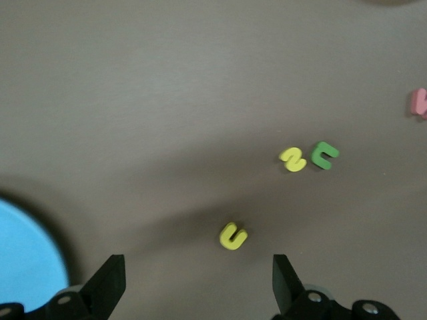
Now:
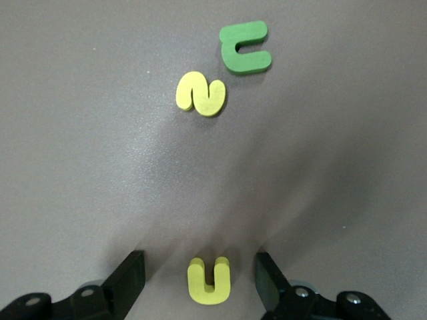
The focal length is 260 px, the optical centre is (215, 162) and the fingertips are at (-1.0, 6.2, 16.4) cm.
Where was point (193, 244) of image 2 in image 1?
[237, 216]
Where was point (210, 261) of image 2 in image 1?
[238, 228]
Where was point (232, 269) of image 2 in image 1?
[247, 237]
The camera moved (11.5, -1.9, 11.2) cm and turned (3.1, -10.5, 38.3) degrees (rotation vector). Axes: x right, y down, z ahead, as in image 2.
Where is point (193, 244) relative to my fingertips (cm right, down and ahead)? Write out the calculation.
Match in image 1: (237, 216)
Lens distortion: small
Corrected for the turn = (237, 216) rotated by (-3.1, 10.5, -38.3) degrees = (319, 190)
Shift in x = 319 - 193 = 126 px
Pixels from centre = 319 - 215 = 104 px
Depth = (focal length * move right - pixels from centre * move ahead) / shift = (260 * 11.5 - 104 * 11.2) / 126 = (2990 - 1164.8) / 126 = 1825.2 / 126 = 14.5 cm
Right of the camera = (x - centre x) * depth / focal length = (193 - 215) * 14.5 / 260 = -1.2 cm
Down from the camera = (y - centre y) * depth / focal length = (244 - 162) * 14.5 / 260 = 4.6 cm
From the fingertips = (right, down, depth) - fingertips = (-1.2, 4.6, 14.5) - (-1.0, 6.2, 16.4) = (-0.2, -1.6, -1.9) cm
If I closed now, would that point be between the fingertips? no
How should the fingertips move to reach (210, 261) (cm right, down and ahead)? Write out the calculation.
Match in image 1: (238, 228)
Lens distortion: small
Corrected for the turn = (238, 228) rotated by (-3.1, 10.5, -38.3) degrees = (328, 199)
Shift in x = 328 - 210 = 118 px
Pixels from centre = 328 - 215 = 113 px
Depth = (focal length * move right - pixels from centre * move ahead) / shift = (260 * 11.5 - 113 * 11.2) / 118 = (2990 - 1265.6) / 118 = 1724.4 / 118 = 14.6 cm
Right of the camera = (x - centre x) * depth / focal length = (210 - 215) * 14.6 / 260 = -0.3 cm
Down from the camera = (y - centre y) * depth / focal length = (261 - 162) * 14.6 / 260 = 5.6 cm
From the fingertips = (right, down, depth) - fingertips = (-0.3, 5.6, 14.6) - (-1.0, 6.2, 16.4) = (0.7, -0.6, -1.8) cm
If I closed now, would that point be between the fingertips? yes
